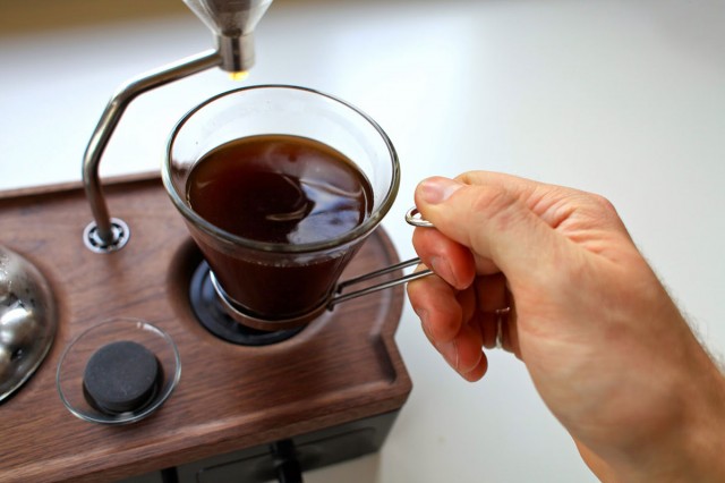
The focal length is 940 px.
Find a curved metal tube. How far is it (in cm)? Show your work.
Location: (112, 123)
Edges: (87, 197), (210, 50)
Span in pixels = sqrt((210 - 87)^2 + (197 - 50)^2) = 192 px
Physical span: about 7.4 cm
Distance from the camera = focal length * physical span / span in pixels = 940 * 7.4 / 192 = 36.2 cm
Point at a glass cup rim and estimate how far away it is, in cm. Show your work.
Location: (281, 245)
Edges: (161, 172), (397, 193)
Span in pixels = sqrt((397 - 161)^2 + (193 - 172)^2) = 237 px
Physical span: about 8.3 cm
Distance from the camera = focal length * physical span / span in pixels = 940 * 8.3 / 237 = 32.9 cm
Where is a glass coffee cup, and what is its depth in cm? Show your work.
Location: (280, 196)
Edges: (275, 328), (282, 85)
Span in pixels = sqrt((282 - 275)^2 + (328 - 85)^2) = 243 px
Physical span: about 9.5 cm
Distance from the camera = focal length * physical span / span in pixels = 940 * 9.5 / 243 = 36.7 cm
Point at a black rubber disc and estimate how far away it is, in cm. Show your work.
Location: (121, 378)
Edges: (85, 395), (156, 359)
Span in pixels = sqrt((156 - 85)^2 + (395 - 359)^2) = 80 px
Physical span: about 3.0 cm
Distance from the camera = focal length * physical span / span in pixels = 940 * 3.0 / 80 = 35.2 cm
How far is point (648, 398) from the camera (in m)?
0.314
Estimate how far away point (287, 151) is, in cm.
38.5
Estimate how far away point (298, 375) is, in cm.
37.4
